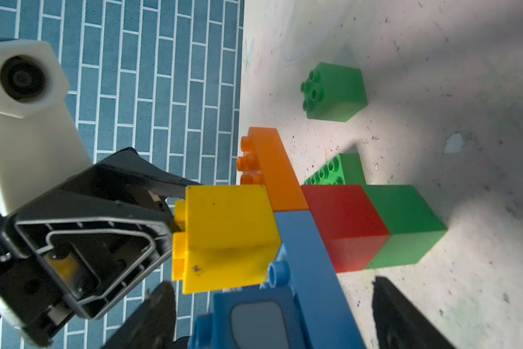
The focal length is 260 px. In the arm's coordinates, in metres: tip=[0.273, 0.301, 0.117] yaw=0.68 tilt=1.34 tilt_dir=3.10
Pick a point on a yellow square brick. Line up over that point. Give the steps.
Yellow square brick: pixel (224, 233)
Where the gripper would land: (281, 289)
Offset right in the picture ~ -0.013 m
Offset up in the picture ~ 0.018 m
Picture right, in the arm's axes = (cos(yaw), sin(yaw)) = (cos(0.68), sin(0.68)) = (0.778, 0.629)
Picture up, in the arm's axes = (-sin(yaw), cos(yaw)) = (-0.629, 0.778)
Move = offset right * picture right + offset up * picture up = -0.013 * (0.778, 0.629) + 0.018 * (-0.629, 0.778) = (-0.021, 0.006) m
New position = tip + move = (0.273, 0.301) + (-0.021, 0.006) = (0.252, 0.307) m
Length of the move = sqrt((-0.021)**2 + 0.006**2) = 0.022 m
Lined up already (within 0.02 m)? 0.022 >= 0.02, so no
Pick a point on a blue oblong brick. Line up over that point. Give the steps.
Blue oblong brick: pixel (306, 261)
Where the gripper would land: (281, 289)
Offset right in the picture ~ -0.001 m
Offset up in the picture ~ 0.008 m
Picture right, in the arm's axes = (cos(yaw), sin(yaw)) = (cos(0.68), sin(0.68)) = (0.778, 0.629)
Picture up, in the arm's axes = (-sin(yaw), cos(yaw)) = (-0.629, 0.778)
Move = offset right * picture right + offset up * picture up = -0.001 * (0.778, 0.629) + 0.008 * (-0.629, 0.778) = (-0.006, 0.006) m
New position = tip + move = (0.273, 0.301) + (-0.006, 0.006) = (0.267, 0.307) m
Length of the move = sqrt((-0.006)**2 + 0.006**2) = 0.008 m
Lined up already (within 0.02 m)? 0.008 < 0.02, so yes
